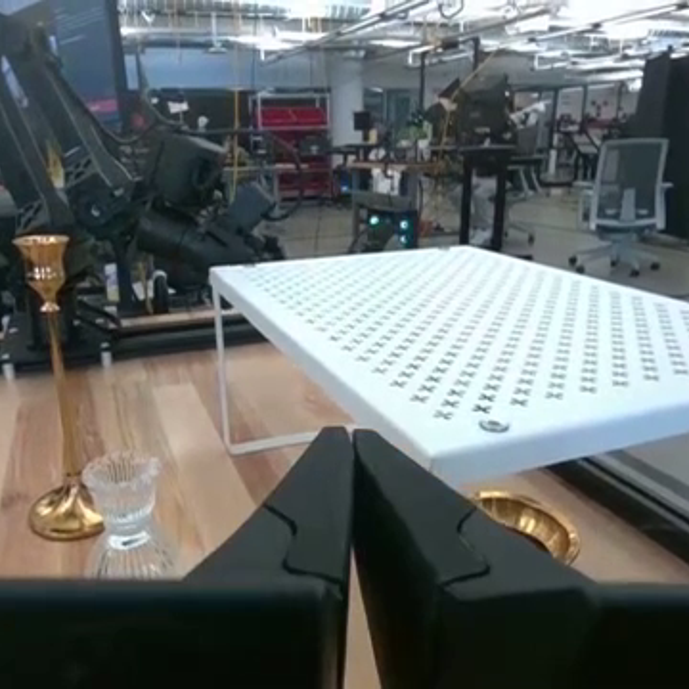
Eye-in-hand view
**Say whether the arm needs to shift left or right to align with the gold holder at (64, 519).**
That's left.

**By how much should the gripper move forward to bring its tips level with the gold holder at (64, 519)?**
25 centimetres ahead.

**In the picture from the camera on the wrist, what's the up/down difference between the gold holder at (64, 519) and the gripper's direction line?**
Estimate: 20 centimetres down.

